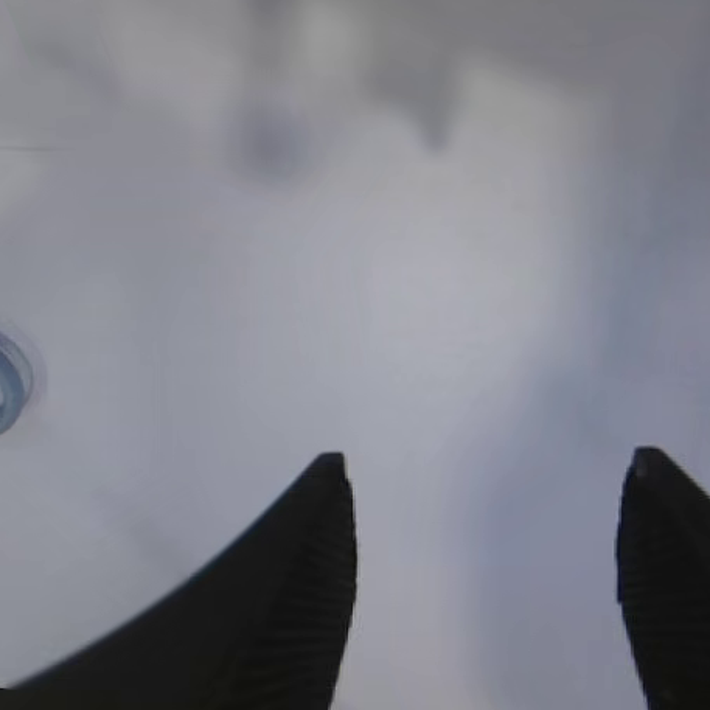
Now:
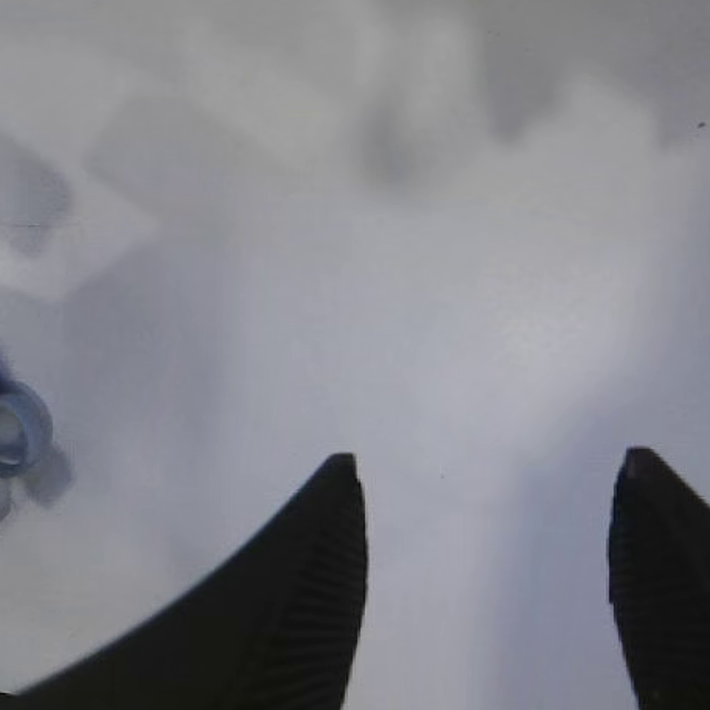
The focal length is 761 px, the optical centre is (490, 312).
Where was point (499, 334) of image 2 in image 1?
[564, 277]
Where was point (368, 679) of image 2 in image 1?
[396, 642]
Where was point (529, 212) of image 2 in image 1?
[607, 142]
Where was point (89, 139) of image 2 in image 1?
[90, 43]
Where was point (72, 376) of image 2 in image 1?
[62, 326]
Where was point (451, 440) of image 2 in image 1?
[503, 391]
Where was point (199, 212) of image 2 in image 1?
[226, 135]
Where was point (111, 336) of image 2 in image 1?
[112, 279]
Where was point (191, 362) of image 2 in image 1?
[210, 309]
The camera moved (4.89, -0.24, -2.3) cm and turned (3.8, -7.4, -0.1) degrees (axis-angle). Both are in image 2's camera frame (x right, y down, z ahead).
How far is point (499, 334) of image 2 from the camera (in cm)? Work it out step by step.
In image 1: (564, 277)
Lens distortion: small
With the camera's turn undone = (564, 277) rotated by (-3.8, 7.4, 0.1) degrees = (665, 328)
Disparity in x = 665 − 499 = 166 px
Pixels from centre = 665 − 490 = 175 px
Depth = (focal length × move right − pixels from centre × move ahead) ÷ disparity = (761 × 4.89 − 175 × (-2.3)) ÷ 166 = (3721.29 − (-402.5)) ÷ 166 = 4123.79 ÷ 166 = 24.8 cm
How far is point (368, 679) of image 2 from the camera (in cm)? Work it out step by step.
In image 1: (396, 642)
Lens distortion: small
With the camera's turn undone = (396, 642) rotated by (-3.8, 7.4, 0.1) degrees = (493, 701)
Disparity in x = 493 − 368 = 125 px
Pixels from centre = 493 − 490 = 3 px
Depth = (focal length × move right − pixels from centre × move ahead) ÷ disparity = (761 × 4.89 − 3 × (-2.3)) ÷ 125 = (3721.29 − (-6.9)) ÷ 125 = 3728.19 ÷ 125 = 29.8 cm
